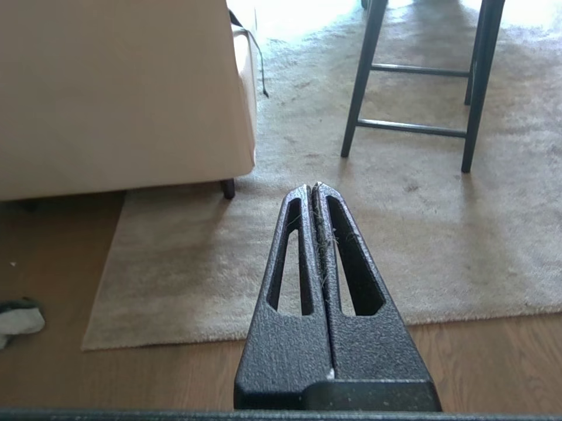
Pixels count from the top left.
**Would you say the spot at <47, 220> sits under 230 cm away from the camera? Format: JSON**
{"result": true}

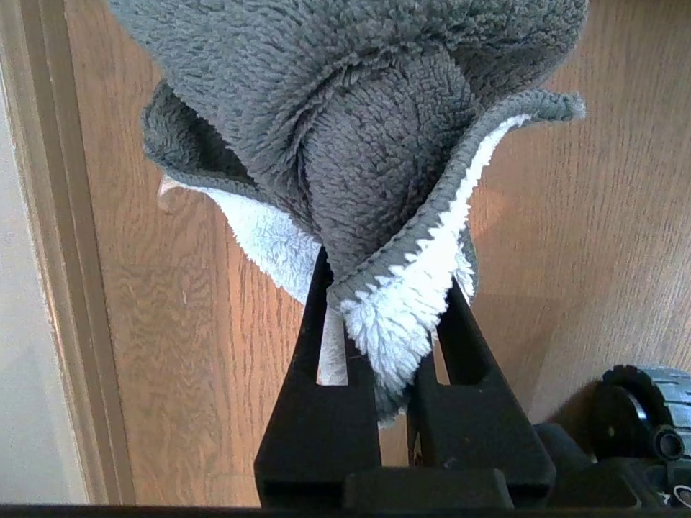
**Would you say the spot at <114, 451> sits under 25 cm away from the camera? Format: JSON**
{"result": false}

